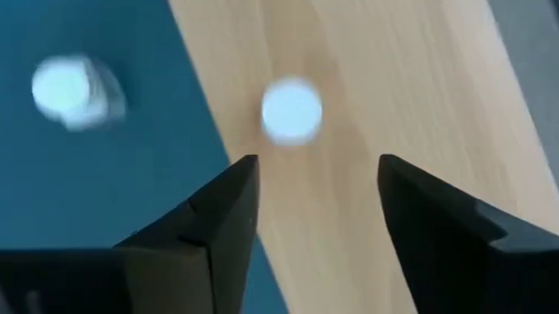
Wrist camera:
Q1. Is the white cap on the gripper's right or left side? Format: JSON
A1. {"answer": "left"}

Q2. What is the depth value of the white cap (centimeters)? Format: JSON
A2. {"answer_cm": 21.0}

